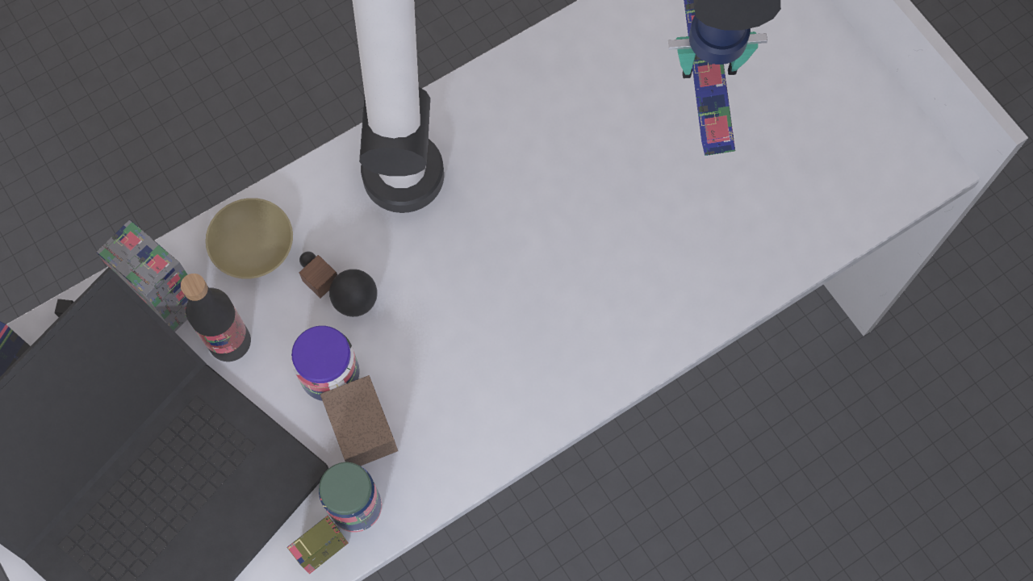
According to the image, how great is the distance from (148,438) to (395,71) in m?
0.62

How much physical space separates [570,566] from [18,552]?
3.491ft

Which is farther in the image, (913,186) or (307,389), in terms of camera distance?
(913,186)

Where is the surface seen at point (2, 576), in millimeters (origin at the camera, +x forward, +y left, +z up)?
(2482, 949, -529)

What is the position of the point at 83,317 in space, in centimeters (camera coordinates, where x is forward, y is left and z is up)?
(170.7, 55.1, -3.4)

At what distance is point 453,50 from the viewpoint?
2.86m

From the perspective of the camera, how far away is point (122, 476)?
1802 millimetres

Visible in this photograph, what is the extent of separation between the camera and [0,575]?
2482mm

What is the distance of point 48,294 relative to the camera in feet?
8.76

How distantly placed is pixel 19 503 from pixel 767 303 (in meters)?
1.04

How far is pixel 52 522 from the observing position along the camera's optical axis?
1.77 metres

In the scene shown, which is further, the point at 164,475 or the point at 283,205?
the point at 283,205

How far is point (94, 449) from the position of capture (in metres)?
1.78

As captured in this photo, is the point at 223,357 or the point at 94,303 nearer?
the point at 94,303

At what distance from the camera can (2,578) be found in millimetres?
2480

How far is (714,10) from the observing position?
141.5 centimetres

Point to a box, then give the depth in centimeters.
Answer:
[148, 272], 174.9 centimeters

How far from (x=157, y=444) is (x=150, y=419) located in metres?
0.04
